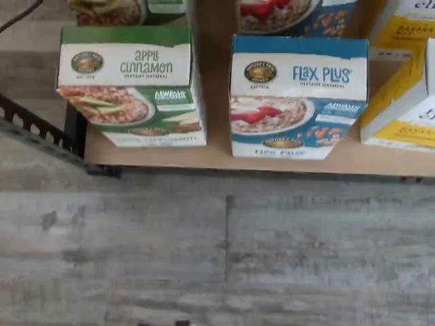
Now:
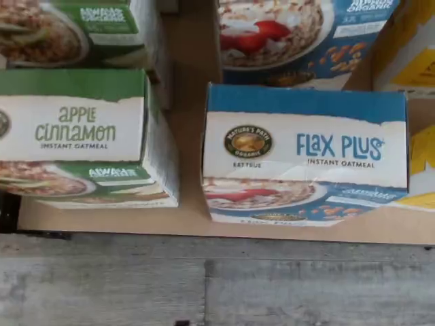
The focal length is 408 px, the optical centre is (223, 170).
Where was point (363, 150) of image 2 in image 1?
[337, 76]
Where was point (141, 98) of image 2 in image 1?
[189, 44]
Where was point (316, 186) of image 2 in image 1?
[306, 102]
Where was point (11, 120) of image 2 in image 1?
[103, 59]
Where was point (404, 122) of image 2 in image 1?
[365, 58]
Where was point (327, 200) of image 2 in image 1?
[316, 119]
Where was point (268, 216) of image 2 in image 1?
[275, 143]
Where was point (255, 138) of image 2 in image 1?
[265, 70]
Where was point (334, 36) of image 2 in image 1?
[323, 4]
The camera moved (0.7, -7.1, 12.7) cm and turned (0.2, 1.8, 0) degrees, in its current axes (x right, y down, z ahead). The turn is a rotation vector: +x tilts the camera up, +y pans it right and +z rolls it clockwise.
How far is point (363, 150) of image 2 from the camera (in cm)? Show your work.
In image 1: (337, 76)
Lens distortion: small
With the camera's turn undone = (337, 76) rotated by (-0.2, -1.8, 0) degrees = (323, 78)
Shift in y = 78 - 150 = -72 px
Pixels from centre = 78 - 170 = -92 px
Depth = (focal length × move down - pixels from centre × move ahead) / shift = (408 × (-7.1) - (-92) × 12.7) / (-72) = (-2896.8 - (-1168.4)) / (-72) = -1728.4 / (-72) = 24.0 cm
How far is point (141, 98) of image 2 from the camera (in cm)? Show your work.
In image 1: (189, 44)
Lens distortion: small
With the camera's turn undone = (189, 44) rotated by (-0.2, -1.8, 0) degrees = (176, 45)
Shift in y = 45 - 98 = -53 px
Pixels from centre = 45 - 170 = -125 px
Depth = (focal length × move down - pixels from centre × move ahead) / shift = (408 × (-7.1) - (-125) × 12.7) / (-53) = (-2896.8 - (-1587.5)) / (-53) = -1309.3 / (-53) = 24.7 cm
